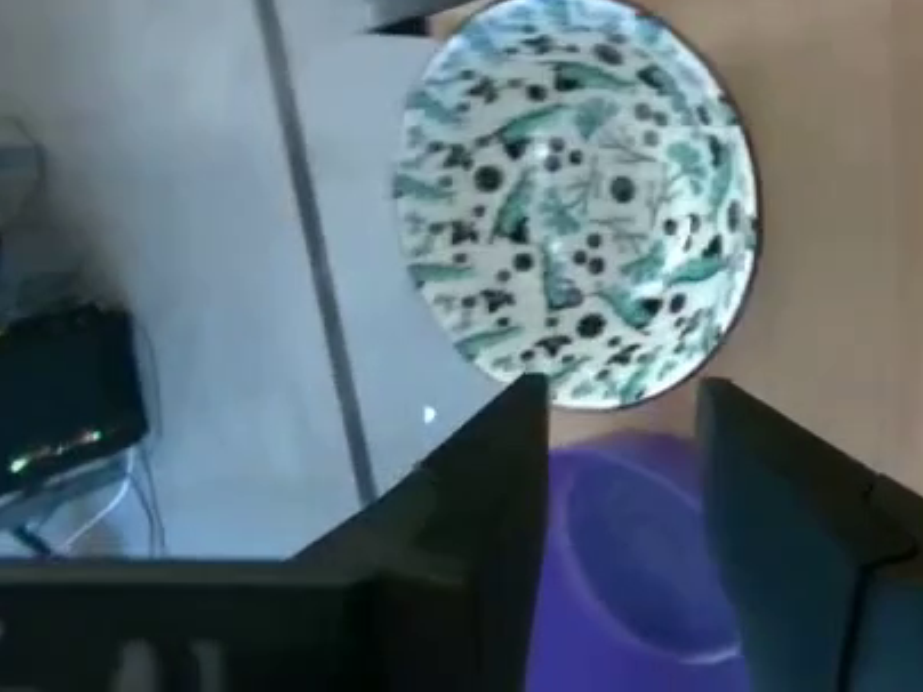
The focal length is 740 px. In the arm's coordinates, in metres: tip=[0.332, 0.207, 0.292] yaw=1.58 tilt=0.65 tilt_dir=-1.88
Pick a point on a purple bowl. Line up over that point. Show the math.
Purple bowl: at (636, 631)
Spot straight below the gripper: (873, 290)
Offset right in the picture: about -0.076 m
Offset up in the picture: about -0.137 m
Picture right, in the arm's axes = (cos(yaw), sin(yaw)) = (cos(1.58), sin(1.58)) = (-0.009, 1.000)
Picture up, in the arm's axes = (-sin(yaw), cos(yaw)) = (-1.000, -0.009)
Move = offset right * picture right + offset up * picture up = -0.076 * (-0.009, 1.000) + (-0.137) * (-1.000, -0.009) = (0.138, -0.075) m
New position = tip + move = (0.332, 0.207) + (0.138, -0.075) = (0.470, 0.132) m
Distance to move = sqrt(0.138^2 + (-0.075)^2) = 0.157 m
Already lined up (within 0.02 m)? 0.157 >= 0.02, so no
